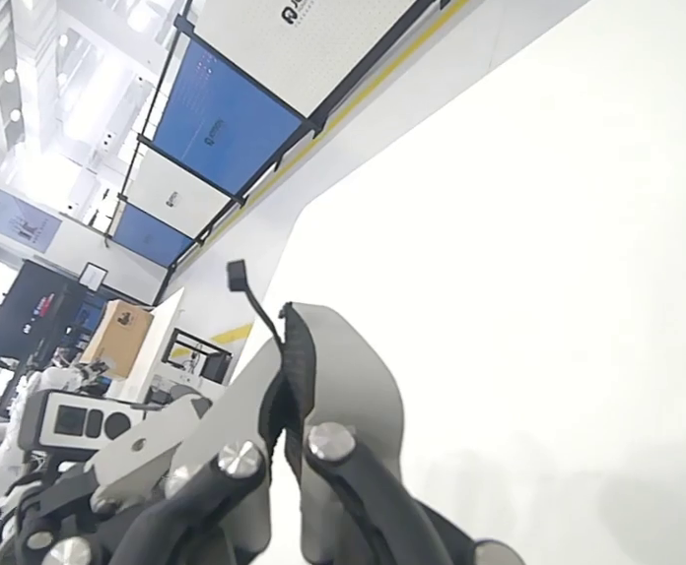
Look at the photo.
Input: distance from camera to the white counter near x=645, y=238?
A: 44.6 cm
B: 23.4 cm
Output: B
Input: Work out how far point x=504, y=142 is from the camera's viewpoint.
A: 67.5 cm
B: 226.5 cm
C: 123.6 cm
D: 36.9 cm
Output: D
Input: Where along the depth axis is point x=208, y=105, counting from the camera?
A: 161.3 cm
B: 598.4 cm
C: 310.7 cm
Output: C
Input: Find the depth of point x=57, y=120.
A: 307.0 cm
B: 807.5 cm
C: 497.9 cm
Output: C
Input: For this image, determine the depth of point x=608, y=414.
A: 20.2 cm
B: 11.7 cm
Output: A
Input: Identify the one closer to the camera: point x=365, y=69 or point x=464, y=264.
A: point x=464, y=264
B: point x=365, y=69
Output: A
